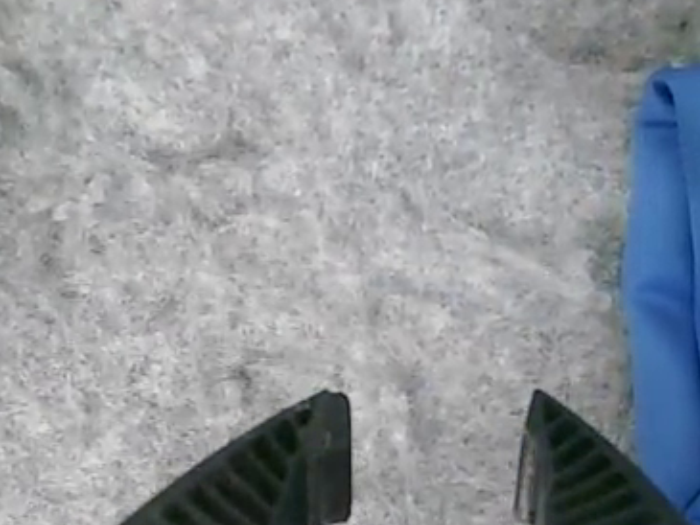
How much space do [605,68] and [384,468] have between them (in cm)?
11.3

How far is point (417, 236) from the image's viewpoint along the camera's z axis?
198mm

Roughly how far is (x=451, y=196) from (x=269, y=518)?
0.348ft

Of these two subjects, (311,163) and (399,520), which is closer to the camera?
(311,163)

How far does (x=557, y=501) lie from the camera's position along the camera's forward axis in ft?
0.346

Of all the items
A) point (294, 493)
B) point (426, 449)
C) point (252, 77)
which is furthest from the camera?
point (426, 449)

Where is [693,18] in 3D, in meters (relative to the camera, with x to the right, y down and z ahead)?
(0.071, -0.051, 0.176)

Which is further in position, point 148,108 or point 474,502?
point 474,502

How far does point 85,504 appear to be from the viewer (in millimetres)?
234

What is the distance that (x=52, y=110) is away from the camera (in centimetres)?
19.4

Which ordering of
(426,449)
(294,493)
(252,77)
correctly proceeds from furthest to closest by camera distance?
(426,449)
(252,77)
(294,493)

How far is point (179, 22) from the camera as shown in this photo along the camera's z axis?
0.607 feet

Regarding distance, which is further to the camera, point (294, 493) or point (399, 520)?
point (399, 520)

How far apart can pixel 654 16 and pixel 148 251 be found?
0.123 metres

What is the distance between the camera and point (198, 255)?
0.670 feet

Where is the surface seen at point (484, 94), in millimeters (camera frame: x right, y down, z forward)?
(29, -36, 186)

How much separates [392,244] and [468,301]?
0.076 feet

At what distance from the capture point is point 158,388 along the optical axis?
0.219m

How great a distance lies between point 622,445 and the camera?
216 millimetres

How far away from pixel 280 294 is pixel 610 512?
0.117 meters

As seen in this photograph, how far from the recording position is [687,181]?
6.58 inches

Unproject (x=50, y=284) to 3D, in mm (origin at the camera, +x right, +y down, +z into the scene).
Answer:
(-70, 5, 210)

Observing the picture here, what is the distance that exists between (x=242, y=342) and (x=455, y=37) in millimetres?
88
